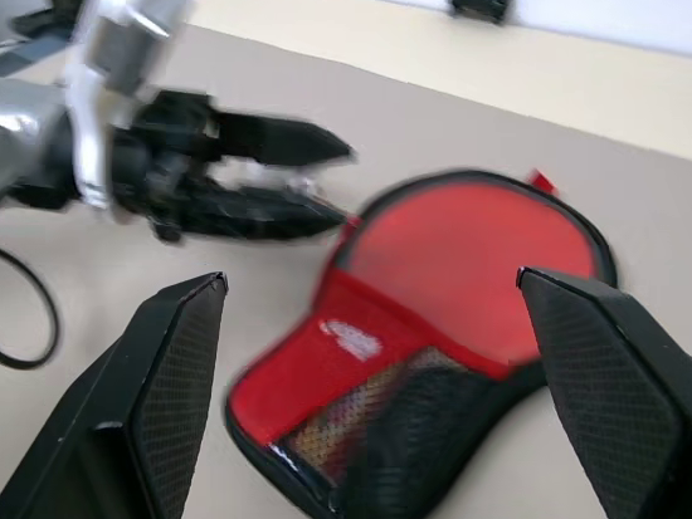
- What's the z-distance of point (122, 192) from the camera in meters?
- about 0.220 metres
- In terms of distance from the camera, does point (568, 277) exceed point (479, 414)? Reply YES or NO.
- NO
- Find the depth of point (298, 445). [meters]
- about 0.253 metres
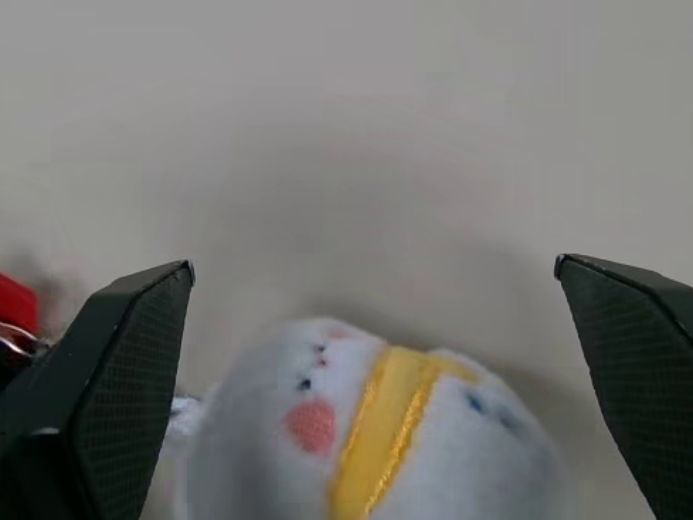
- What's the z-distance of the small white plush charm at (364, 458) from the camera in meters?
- about 0.101 metres
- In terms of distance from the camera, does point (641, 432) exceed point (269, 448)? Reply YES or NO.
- NO
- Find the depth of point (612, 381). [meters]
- about 0.090 metres
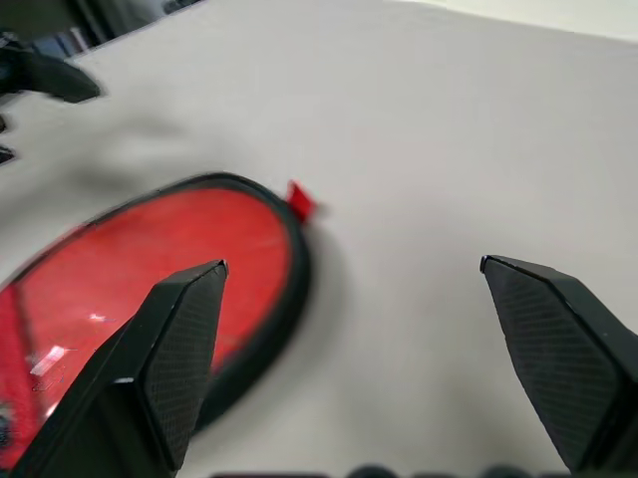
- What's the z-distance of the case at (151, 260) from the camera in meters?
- about 0.244 metres
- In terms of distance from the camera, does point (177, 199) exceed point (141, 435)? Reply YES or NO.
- YES
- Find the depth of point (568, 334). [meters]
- about 0.070 metres
